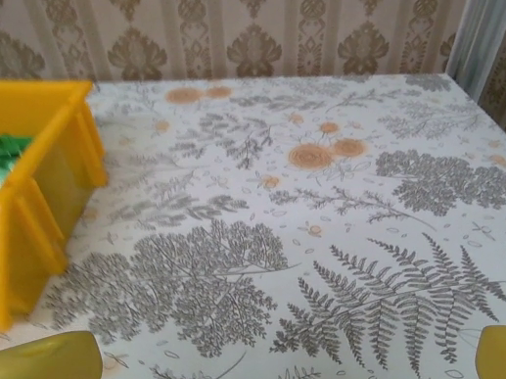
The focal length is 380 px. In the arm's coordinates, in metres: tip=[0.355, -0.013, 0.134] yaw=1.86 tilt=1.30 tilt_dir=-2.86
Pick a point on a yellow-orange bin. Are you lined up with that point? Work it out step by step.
Yellow-orange bin: pixel (37, 203)
Going straight down, the gripper lands: below the picture
Offset right in the picture ≈ -0.143 m
Offset up in the picture ≈ 0.121 m
Picture right, in the arm's axes = (cos(yaw), sin(yaw)) = (cos(1.86), sin(1.86)) = (-0.285, 0.958)
Picture up, in the arm's axes = (-sin(yaw), cos(yaw)) = (-0.958, -0.285)
Move = offset right · picture right + offset up · picture up = -0.143 · (-0.285, 0.958) + 0.121 · (-0.958, -0.285) = (-0.075, -0.171) m
Target = tip + move = (0.355, -0.013) + (-0.075, -0.171) = (0.280, -0.184) m
Distance to move = √((-0.075)² + (-0.171)²) = 0.187 m
Lined up (within 0.02 m)? 0.187 ≥ 0.02, so no
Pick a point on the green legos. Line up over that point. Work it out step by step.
Green legos: pixel (3, 149)
Going straight down, the gripper lands: below the picture
Offset right in the picture ≈ -0.206 m
Offset up in the picture ≈ 0.192 m
Picture right, in the arm's axes = (cos(yaw), sin(yaw)) = (cos(1.86), sin(1.86)) = (-0.285, 0.958)
Picture up, in the arm's axes = (-sin(yaw), cos(yaw)) = (-0.958, -0.285)
Move = offset right · picture right + offset up · picture up = -0.206 · (-0.285, 0.958) + 0.192 · (-0.958, -0.285) = (-0.125, -0.252) m
Target = tip + move = (0.355, -0.013) + (-0.125, -0.252) = (0.230, -0.265) m
Distance to move = √((-0.125)² + (-0.252)²) = 0.281 m
Already lined up (within 0.02 m)? 0.281 ≥ 0.02, so no
